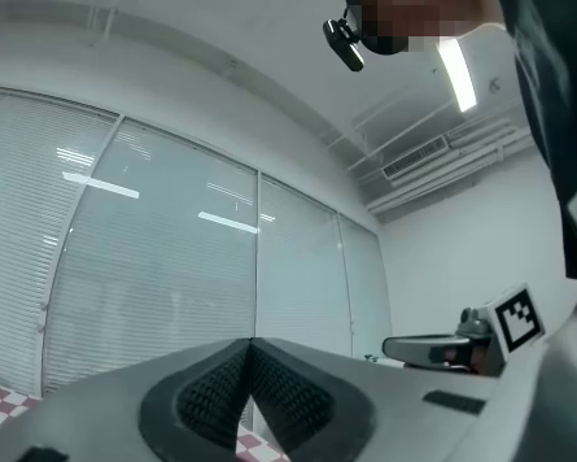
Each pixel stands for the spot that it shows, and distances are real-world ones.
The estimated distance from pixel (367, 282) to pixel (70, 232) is 2730 millimetres.
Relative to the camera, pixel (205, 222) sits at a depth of 1118 millimetres.
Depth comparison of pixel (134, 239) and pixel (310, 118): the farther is pixel (310, 118).
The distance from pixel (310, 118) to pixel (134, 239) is 2448 millimetres.
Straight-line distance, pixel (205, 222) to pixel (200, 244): 151 millimetres.
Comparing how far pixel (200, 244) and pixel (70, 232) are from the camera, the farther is pixel (200, 244).
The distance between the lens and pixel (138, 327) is 668 millimetres.
